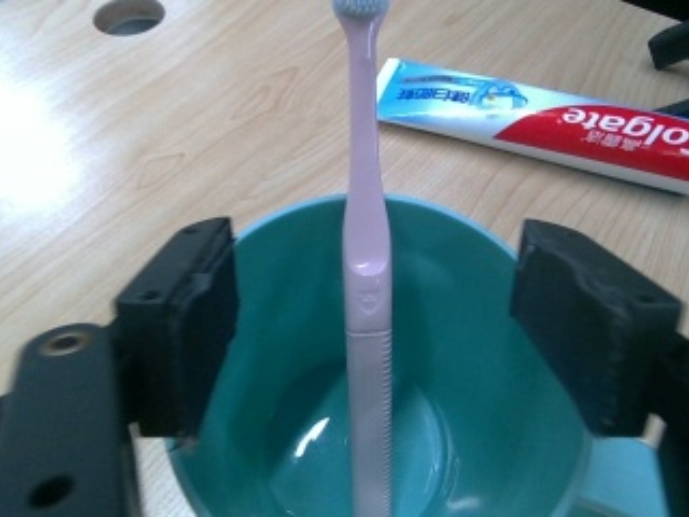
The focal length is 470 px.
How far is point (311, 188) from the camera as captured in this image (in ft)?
0.82

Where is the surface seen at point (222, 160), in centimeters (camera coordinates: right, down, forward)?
(-6.8, -5.4, 26.0)

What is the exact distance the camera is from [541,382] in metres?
0.10

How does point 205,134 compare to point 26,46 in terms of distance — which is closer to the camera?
point 205,134

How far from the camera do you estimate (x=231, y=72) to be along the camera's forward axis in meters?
0.30

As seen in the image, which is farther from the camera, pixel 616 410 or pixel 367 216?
pixel 367 216

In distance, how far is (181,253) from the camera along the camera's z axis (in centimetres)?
8.5

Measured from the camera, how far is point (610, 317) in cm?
7.1

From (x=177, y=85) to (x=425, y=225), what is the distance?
0.23m

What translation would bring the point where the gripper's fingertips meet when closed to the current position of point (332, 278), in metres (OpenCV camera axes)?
(-0.014, 0.004, 0.025)

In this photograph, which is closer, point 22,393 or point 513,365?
point 22,393

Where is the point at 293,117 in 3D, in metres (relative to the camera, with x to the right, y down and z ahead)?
(-0.030, -0.085, 0.280)

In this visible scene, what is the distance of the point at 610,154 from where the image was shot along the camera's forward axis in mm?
243

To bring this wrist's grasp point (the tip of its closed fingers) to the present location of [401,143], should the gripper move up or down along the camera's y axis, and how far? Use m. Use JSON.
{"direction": "up", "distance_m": 0.069}

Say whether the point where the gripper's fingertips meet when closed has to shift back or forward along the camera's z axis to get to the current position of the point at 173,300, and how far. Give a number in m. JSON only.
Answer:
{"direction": "back", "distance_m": 0.039}

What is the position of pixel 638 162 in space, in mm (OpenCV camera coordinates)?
(152, -50, 240)

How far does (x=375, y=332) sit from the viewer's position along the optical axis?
10.2cm

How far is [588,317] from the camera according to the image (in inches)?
3.00

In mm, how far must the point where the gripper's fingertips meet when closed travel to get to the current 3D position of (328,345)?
69

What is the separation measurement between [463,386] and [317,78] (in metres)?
0.22

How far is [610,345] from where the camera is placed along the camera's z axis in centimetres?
7.2

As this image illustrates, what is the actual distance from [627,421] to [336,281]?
0.08 m

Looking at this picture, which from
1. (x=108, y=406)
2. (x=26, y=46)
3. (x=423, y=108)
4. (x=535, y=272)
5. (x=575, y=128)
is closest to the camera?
(x=108, y=406)

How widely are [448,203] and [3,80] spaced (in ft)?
0.93

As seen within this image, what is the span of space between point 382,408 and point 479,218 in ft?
0.53

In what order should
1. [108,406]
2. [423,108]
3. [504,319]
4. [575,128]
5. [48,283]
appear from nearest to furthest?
1. [108,406]
2. [504,319]
3. [48,283]
4. [575,128]
5. [423,108]

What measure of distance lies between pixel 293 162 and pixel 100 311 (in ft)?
0.40
